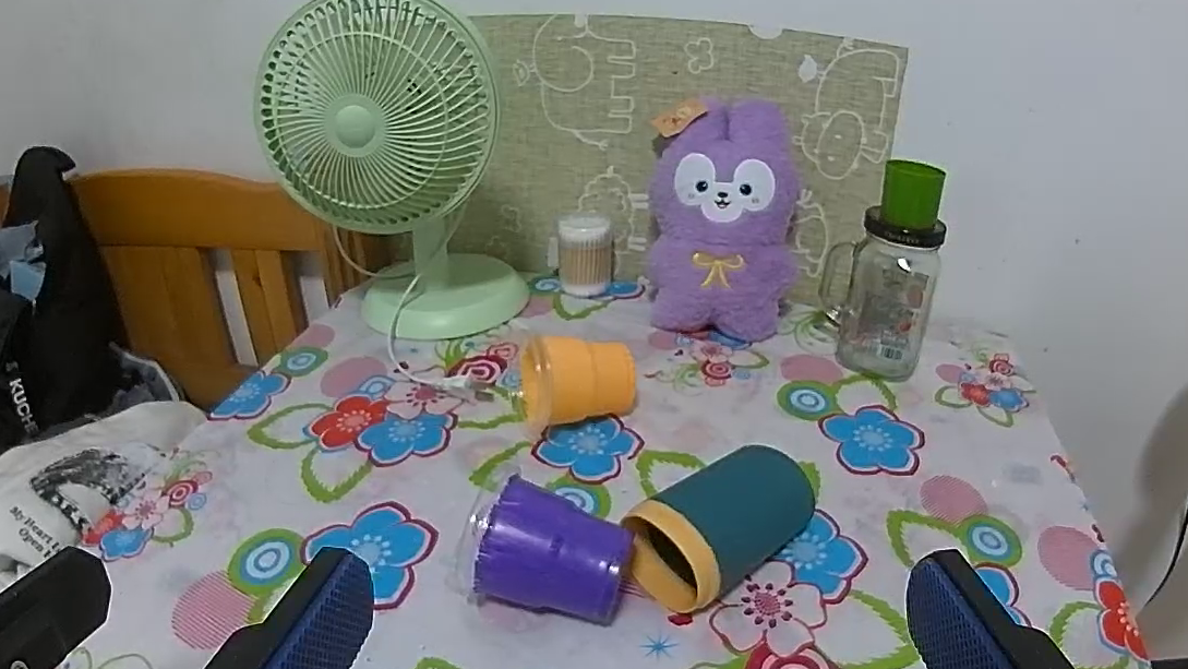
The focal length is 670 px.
Pushing the purple cup at (552, 549) to the orange cup at (579, 380) moves it, in depth from the camera, farther
For the purple cup at (552, 549) versus the orange cup at (579, 380) in the camera frame, the vertical direction is down.
